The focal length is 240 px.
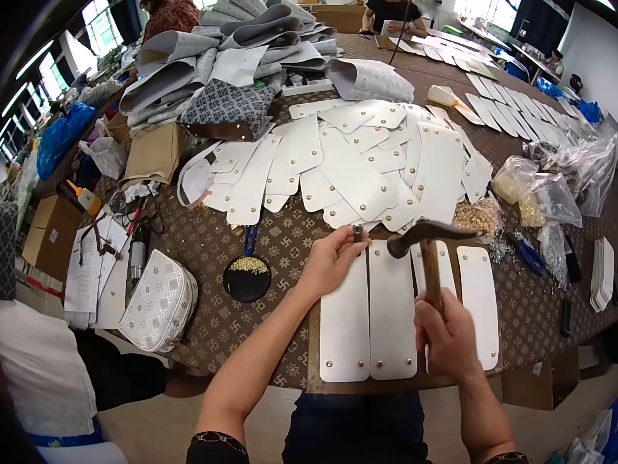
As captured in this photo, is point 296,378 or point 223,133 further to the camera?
point 223,133

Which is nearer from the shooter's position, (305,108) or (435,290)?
(435,290)

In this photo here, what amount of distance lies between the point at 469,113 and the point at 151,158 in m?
1.11

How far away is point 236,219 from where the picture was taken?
523mm

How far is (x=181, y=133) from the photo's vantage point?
1.961 feet

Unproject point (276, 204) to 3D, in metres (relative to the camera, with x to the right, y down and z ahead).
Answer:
(-0.075, -0.063, 0.536)

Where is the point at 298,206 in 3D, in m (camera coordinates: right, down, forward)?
(-0.025, -0.058, 0.535)

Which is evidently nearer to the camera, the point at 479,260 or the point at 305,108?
the point at 479,260

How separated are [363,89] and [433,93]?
30.5 cm

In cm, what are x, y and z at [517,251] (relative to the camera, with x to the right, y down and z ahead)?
(51.3, 4.7, 41.9)

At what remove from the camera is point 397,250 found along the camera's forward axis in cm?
30.5

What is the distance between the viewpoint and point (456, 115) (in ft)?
2.26

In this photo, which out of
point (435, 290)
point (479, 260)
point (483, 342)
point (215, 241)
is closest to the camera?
point (435, 290)

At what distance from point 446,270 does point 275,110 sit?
0.70m

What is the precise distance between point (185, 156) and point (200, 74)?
1.058 feet

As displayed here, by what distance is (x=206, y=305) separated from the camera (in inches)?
17.45

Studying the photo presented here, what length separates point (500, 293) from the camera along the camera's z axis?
0.38 m

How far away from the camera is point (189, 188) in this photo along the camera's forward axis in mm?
591

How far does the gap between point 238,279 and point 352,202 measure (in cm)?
27.8

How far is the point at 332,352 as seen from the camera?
37.0 centimetres

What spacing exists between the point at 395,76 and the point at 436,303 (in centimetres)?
76.3

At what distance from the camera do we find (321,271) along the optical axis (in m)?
0.38

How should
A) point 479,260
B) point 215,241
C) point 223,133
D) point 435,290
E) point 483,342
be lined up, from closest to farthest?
point 435,290 < point 483,342 < point 479,260 < point 215,241 < point 223,133
